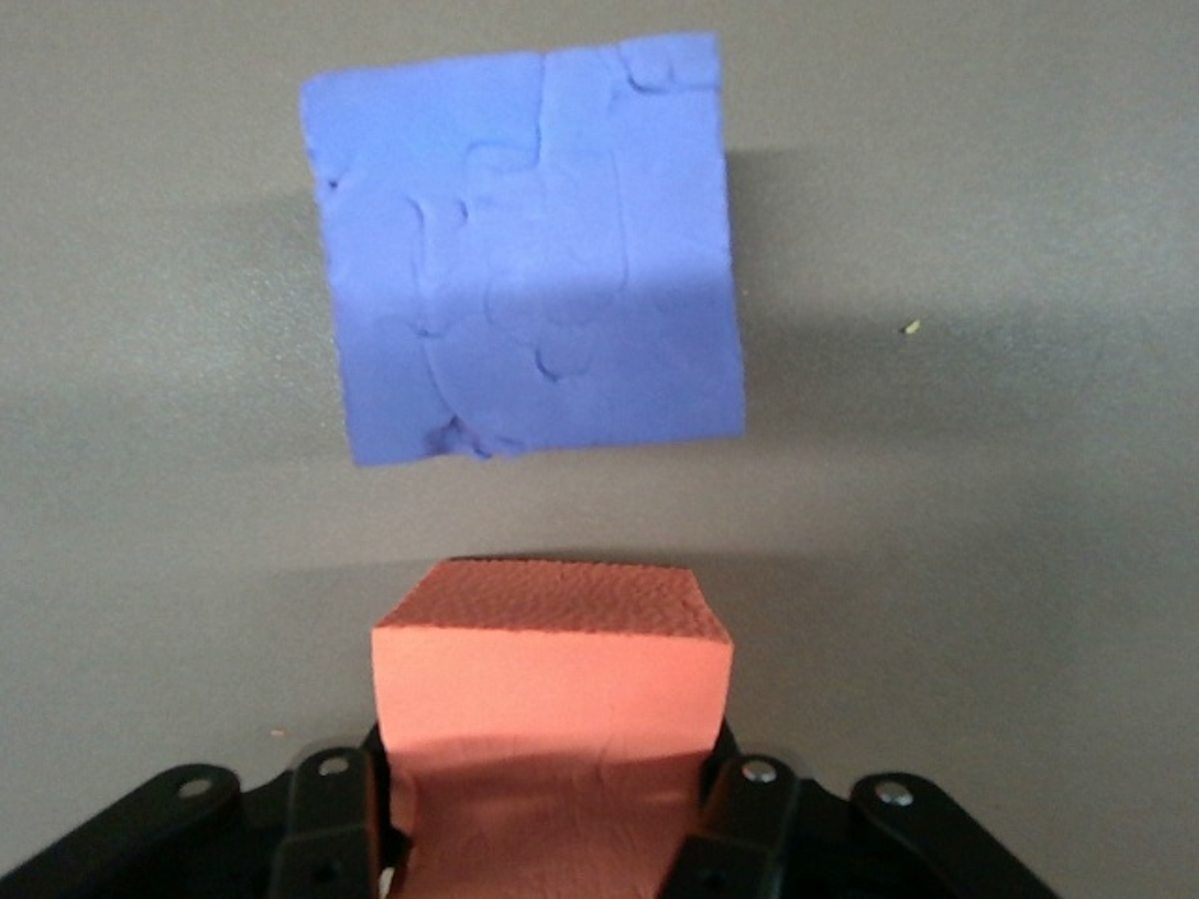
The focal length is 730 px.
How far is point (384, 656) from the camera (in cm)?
12.2
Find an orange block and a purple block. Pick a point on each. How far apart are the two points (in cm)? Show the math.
Orange block: at (551, 693), depth ≈ 12.4 cm
Purple block: at (527, 205), depth ≈ 10.5 cm
Difference across the image ≈ 7.7 cm
Depth difference = 12.4 − 10.5 = 1.9 cm
Straight-line distance = √(difference across the image² + depth difference²) = √(7.7² + 1.9²) = 7.9 cm
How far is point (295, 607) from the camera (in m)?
0.178
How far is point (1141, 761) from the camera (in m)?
0.180
